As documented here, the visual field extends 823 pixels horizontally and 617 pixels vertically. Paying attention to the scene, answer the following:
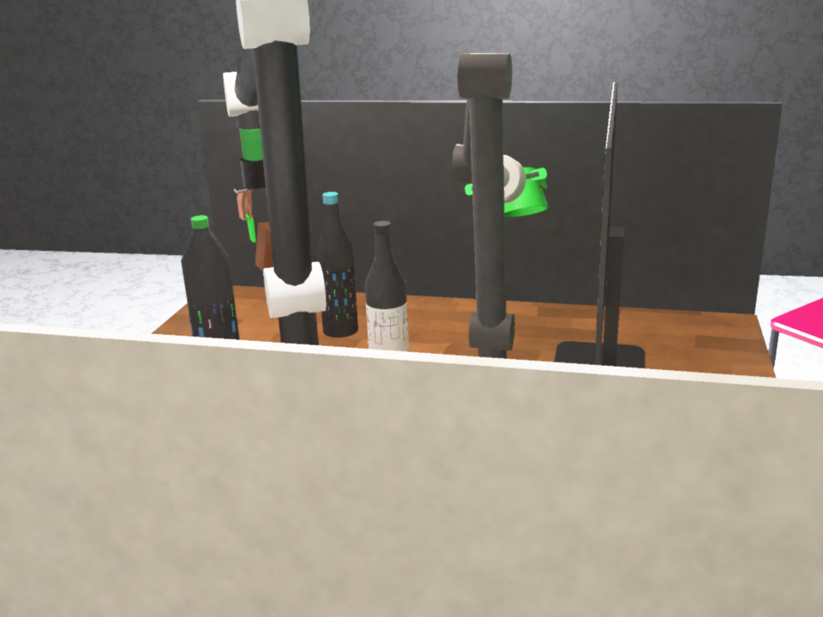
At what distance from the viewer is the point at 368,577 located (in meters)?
1.135

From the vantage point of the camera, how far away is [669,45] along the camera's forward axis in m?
4.174

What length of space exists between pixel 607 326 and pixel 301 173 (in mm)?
610

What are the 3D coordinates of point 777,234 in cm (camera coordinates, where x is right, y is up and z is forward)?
(186.9, 37.9, 443.1)

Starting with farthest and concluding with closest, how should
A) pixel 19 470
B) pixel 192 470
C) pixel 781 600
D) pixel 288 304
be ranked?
1. pixel 288 304
2. pixel 19 470
3. pixel 192 470
4. pixel 781 600

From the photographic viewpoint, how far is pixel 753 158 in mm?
1811

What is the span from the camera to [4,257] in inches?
206.67

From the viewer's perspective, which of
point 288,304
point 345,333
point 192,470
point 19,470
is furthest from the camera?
point 345,333

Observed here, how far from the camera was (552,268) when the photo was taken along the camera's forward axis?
6.589ft

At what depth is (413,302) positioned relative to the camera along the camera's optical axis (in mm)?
1979

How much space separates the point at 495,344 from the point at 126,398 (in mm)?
608

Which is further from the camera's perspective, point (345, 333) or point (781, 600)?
point (345, 333)

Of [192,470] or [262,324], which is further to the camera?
[262,324]

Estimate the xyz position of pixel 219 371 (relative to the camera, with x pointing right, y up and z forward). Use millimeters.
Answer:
(-234, -77, 1059)

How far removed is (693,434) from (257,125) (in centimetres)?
124.6

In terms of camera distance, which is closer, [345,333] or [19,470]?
[19,470]

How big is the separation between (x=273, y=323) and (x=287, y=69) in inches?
27.85

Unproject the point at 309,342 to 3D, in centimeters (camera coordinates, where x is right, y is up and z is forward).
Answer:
(-18.7, -6.2, 158.0)

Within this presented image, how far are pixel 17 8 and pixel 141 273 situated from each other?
5.206 feet

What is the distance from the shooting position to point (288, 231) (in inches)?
57.80

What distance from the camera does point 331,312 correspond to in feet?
5.909

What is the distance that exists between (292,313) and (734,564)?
0.852 meters

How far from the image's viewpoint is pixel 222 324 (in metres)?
1.631
